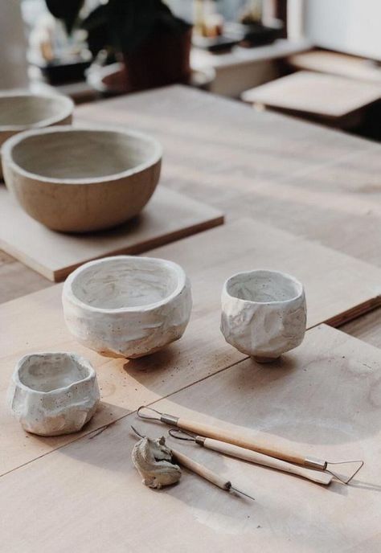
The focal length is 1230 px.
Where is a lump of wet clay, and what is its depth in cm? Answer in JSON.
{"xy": [155, 463], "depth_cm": 102.0}
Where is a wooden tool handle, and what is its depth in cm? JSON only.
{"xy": [238, 440], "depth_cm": 105.6}
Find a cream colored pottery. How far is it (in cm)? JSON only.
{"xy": [127, 304], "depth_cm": 124.1}
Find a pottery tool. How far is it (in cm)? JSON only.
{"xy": [258, 446], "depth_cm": 104.7}
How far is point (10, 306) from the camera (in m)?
1.30
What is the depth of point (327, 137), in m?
1.85
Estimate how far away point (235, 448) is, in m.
1.05
